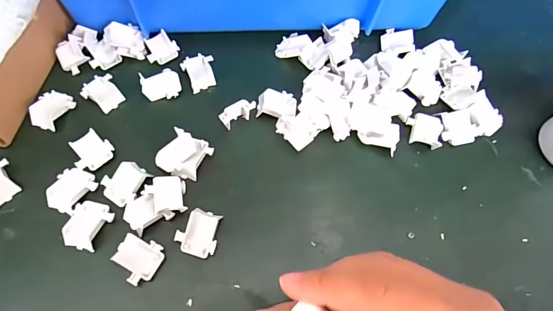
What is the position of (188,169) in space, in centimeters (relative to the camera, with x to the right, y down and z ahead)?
(-6.8, 1.1, 27.8)

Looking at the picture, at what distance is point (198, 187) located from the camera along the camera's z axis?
282mm

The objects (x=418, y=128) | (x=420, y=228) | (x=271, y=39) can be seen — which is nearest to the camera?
(x=420, y=228)

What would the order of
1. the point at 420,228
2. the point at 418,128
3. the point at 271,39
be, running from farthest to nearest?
1. the point at 271,39
2. the point at 418,128
3. the point at 420,228

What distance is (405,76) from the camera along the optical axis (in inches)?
12.89

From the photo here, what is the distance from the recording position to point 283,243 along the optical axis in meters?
0.272

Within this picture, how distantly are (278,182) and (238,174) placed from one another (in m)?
0.033

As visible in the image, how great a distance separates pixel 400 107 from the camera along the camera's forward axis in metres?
0.306

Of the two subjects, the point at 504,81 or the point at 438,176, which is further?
the point at 504,81

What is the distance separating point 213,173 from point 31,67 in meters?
0.180

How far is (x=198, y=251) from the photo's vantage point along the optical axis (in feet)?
0.843

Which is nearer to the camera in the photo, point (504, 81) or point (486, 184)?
point (486, 184)

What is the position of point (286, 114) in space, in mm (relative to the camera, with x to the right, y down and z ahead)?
(8, -36, 313)

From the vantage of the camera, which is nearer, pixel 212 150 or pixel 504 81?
pixel 212 150

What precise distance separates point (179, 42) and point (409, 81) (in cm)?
21.3

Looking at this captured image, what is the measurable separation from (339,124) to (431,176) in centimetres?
8.5

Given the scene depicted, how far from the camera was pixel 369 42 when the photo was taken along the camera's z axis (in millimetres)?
358

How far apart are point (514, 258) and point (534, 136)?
11.1 centimetres

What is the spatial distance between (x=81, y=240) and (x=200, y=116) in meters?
0.132

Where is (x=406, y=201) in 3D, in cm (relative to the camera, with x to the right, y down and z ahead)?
(10.2, 3.6, 29.1)

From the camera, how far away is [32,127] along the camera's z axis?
11.62 inches

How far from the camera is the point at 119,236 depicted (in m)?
0.262

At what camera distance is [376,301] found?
0.161 m
